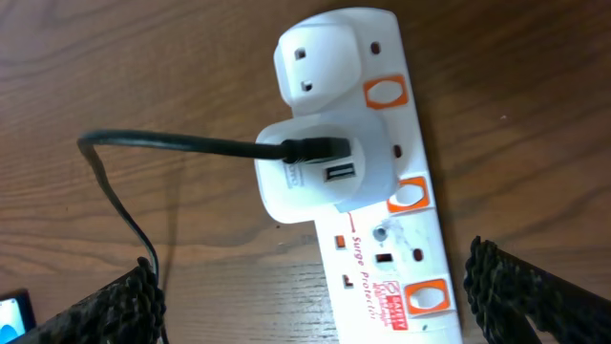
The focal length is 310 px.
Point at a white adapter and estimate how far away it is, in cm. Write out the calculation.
Pixel: (342, 73)
Edges: (265, 204), (428, 170)
Apparent size = sqrt((428 - 265)**2 + (204 - 170)**2) = 167 px
Actual size ~ 8.5 cm
Depth = focal length * actual size / apparent size = 310 * 8.5 / 167 = 15.8 cm
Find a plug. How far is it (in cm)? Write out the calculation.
Pixel: (331, 186)
Edges: (258, 176), (391, 152)
Apparent size = sqrt((391 - 258)**2 + (176 - 152)**2) = 135 px
Actual size ~ 6.4 cm
Depth = focal length * actual size / apparent size = 310 * 6.4 / 135 = 14.7 cm
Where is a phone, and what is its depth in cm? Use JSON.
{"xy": [17, 321], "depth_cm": 33.1}
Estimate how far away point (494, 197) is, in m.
0.17
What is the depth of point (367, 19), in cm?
15.9
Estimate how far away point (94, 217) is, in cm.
28.5
